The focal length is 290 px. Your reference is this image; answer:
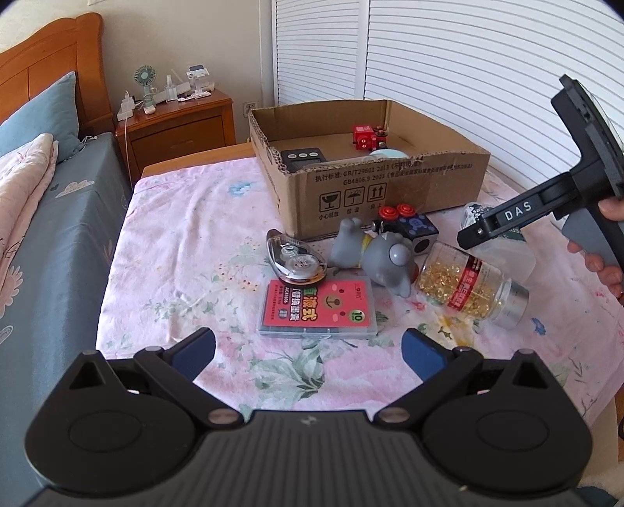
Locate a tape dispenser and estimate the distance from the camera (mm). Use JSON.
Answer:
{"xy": [294, 259], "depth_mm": 236}

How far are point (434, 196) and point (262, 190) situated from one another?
206mm

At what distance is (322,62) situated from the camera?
3.019ft

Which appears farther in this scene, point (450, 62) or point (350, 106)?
point (450, 62)

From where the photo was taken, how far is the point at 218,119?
1.02 m

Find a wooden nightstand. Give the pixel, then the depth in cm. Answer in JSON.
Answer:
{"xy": [179, 120], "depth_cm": 93.3}

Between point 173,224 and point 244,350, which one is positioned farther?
point 173,224

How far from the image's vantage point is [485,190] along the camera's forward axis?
1.181 ft

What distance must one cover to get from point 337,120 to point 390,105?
10.3cm

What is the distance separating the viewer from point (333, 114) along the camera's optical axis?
0.44 m

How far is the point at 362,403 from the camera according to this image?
0.17 meters

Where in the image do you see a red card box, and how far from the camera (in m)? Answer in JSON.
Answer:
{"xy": [317, 307], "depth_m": 0.216}

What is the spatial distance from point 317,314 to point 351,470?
16.9cm

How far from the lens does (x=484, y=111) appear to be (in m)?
0.47

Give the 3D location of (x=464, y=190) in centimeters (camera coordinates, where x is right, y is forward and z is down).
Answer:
(18.6, 30.4, -8.5)

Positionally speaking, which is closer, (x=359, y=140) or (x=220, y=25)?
(x=359, y=140)

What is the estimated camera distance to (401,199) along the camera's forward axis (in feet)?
0.93

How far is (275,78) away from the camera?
131.5 cm

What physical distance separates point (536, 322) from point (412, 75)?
0.66m

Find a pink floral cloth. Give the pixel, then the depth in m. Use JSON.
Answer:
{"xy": [176, 253], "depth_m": 0.274}

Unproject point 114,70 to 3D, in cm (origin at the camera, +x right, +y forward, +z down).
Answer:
(-89.3, 89.3, -88.3)

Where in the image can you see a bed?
(39, 234)
